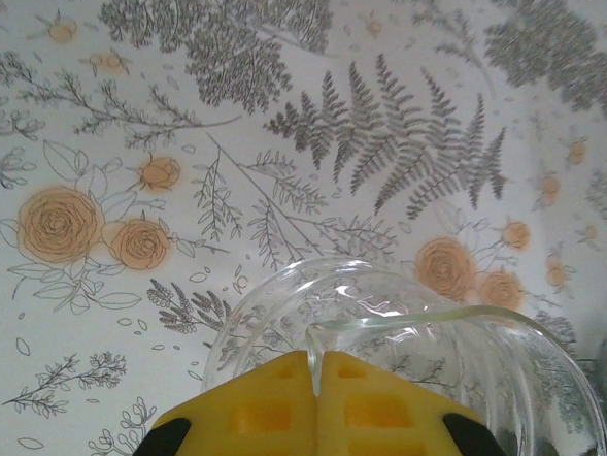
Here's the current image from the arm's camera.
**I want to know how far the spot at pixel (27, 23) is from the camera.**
214 mm or so.

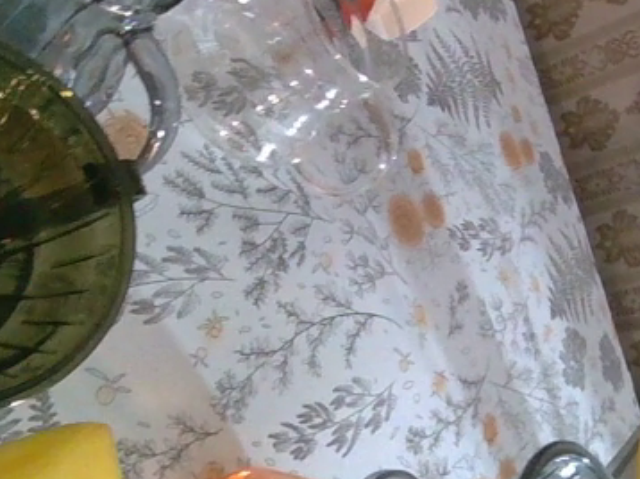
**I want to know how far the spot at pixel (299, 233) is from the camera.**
405 mm or so.

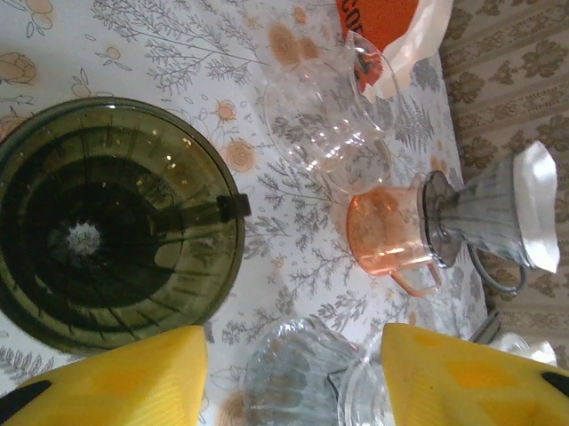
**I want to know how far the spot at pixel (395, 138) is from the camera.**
504 mm or so.

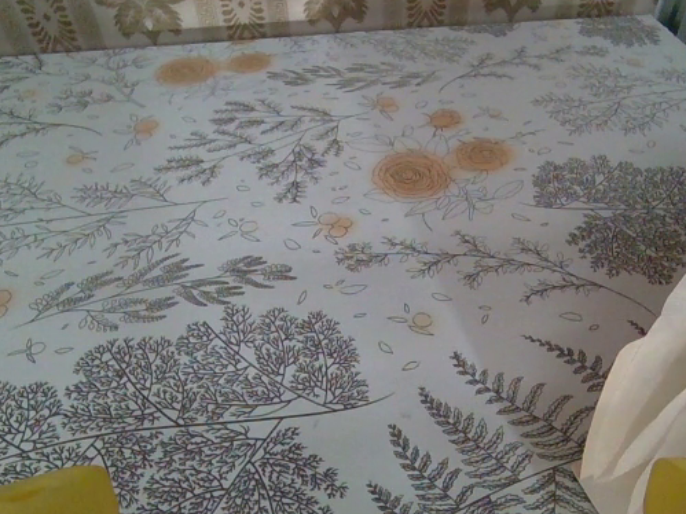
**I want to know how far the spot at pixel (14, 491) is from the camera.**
82 mm or so.

